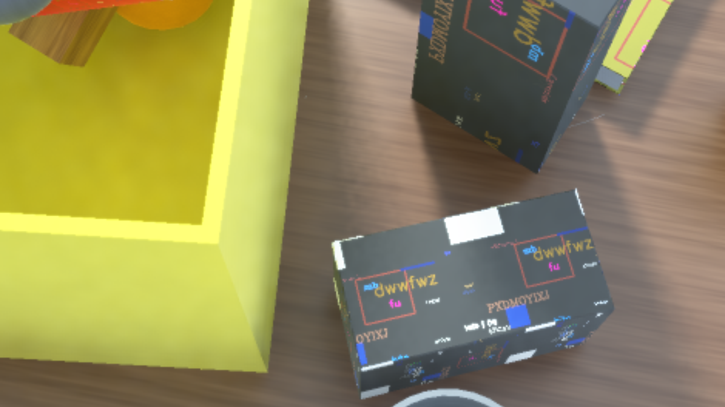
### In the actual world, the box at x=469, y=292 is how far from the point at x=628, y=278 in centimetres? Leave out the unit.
13.0

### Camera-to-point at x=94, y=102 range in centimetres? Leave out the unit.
61.5

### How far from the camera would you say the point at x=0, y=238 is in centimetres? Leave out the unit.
36.7

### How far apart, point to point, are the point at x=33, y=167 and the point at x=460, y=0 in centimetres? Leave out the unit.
26.9

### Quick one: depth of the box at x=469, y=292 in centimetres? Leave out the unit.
49.8

